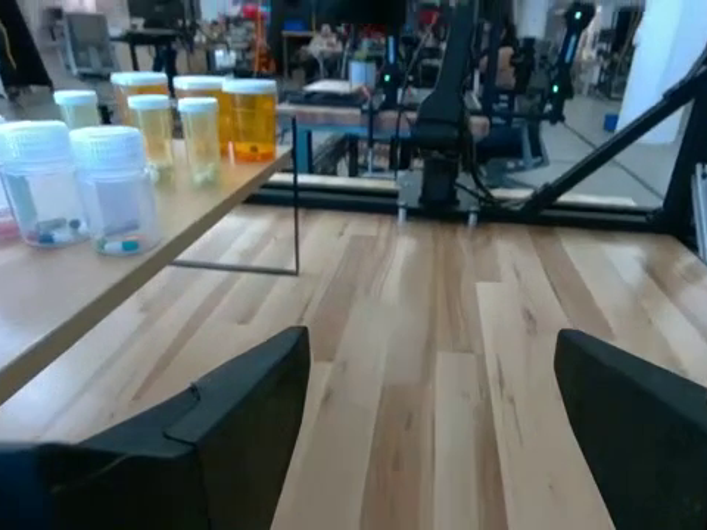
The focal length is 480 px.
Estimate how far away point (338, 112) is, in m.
1.62
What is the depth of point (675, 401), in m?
0.07
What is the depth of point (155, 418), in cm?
6.4
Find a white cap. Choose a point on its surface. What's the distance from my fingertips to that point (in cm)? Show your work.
Where the fingertips would meet: at (443, 352), depth: about 11.0 cm
White cap: at (109, 155), depth: about 23.3 cm
Forward = object depth - fingertip depth = 23.3 - 11.0 = 12.3 cm
Right of the fingertips: about -15.2 cm
Down from the fingertips: about -7.5 cm
Distance = sqrt(forward^2 + right^2 + down^2) = sqrt(12.3^2 + (-15.2)^2 + (-7.5)^2) = 20.9 cm
